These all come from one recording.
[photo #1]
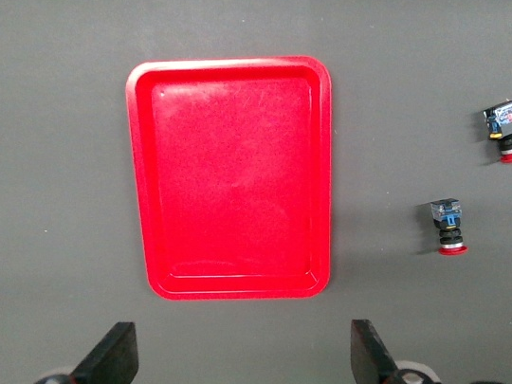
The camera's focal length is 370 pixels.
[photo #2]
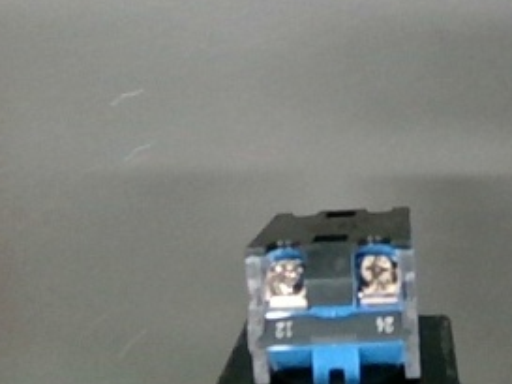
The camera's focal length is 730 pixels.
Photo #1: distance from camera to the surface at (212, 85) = 50.3 cm
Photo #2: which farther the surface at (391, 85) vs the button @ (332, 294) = The surface at (391, 85)
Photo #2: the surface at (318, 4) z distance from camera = 20.0 cm
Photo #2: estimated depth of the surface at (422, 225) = 22.2 cm
